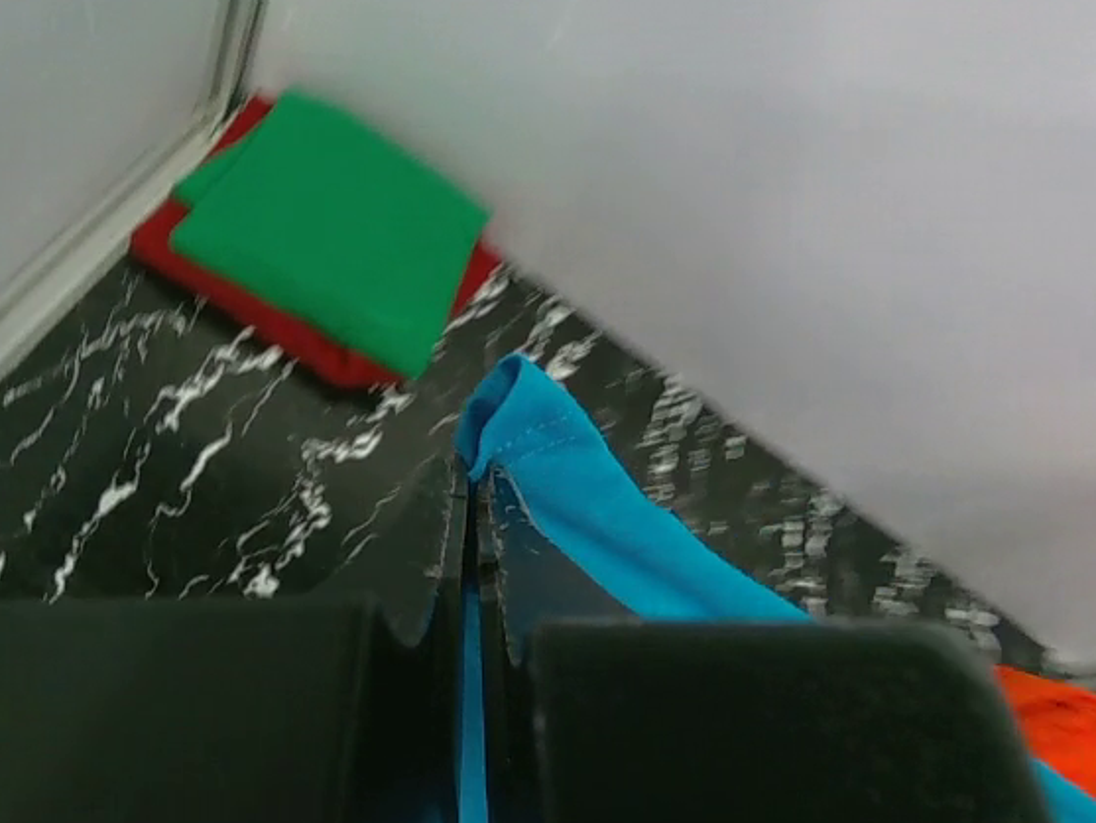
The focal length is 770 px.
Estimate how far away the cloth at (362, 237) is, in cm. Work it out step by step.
Actual size: about 21.9 cm
Endpoints: (225, 163), (456, 289)
Size in pixels = sqrt((456 - 225)^2 + (289 - 163)^2) = 263 px
Distance = focal length * actual size / size in pixels = 770 * 21.9 / 263 = 64.1 cm
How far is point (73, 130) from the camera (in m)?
0.547
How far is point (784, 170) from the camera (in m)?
0.590
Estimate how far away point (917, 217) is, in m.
0.577
